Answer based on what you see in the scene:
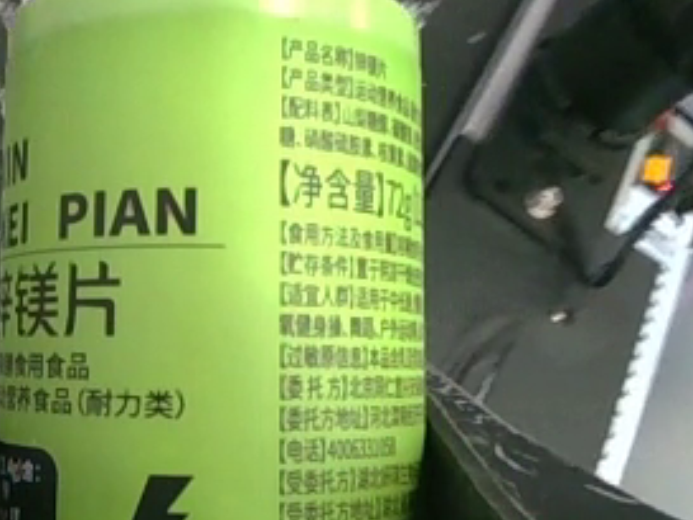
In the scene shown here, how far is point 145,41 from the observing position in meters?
0.093

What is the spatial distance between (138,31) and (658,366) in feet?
1.364

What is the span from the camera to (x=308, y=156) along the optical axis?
0.095 m

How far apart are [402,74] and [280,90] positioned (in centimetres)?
1.8

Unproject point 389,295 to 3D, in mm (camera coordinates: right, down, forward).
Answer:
(4, 4, 102)

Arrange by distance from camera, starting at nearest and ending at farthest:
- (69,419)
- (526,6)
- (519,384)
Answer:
(69,419) → (519,384) → (526,6)

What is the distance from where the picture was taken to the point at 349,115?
99 millimetres

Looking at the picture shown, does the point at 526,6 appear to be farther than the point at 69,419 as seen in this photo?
Yes

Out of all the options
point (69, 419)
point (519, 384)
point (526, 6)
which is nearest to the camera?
point (69, 419)

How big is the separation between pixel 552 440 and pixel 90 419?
35.3cm

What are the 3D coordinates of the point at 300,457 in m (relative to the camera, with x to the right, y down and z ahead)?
(-0.004, 0.018, 0.092)

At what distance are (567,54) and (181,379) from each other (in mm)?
429

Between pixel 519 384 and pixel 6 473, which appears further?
pixel 519 384

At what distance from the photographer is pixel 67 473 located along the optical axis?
91 mm

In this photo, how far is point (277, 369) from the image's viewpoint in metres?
0.092

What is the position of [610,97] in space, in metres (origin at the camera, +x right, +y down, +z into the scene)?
(0.121, -0.076, 0.477)

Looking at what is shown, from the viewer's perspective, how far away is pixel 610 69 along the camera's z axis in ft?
1.537

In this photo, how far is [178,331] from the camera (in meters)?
0.090

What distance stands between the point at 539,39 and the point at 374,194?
0.451 meters

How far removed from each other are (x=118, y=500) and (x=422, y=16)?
1.446ft

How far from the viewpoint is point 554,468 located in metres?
0.101

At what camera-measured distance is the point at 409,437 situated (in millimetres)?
105
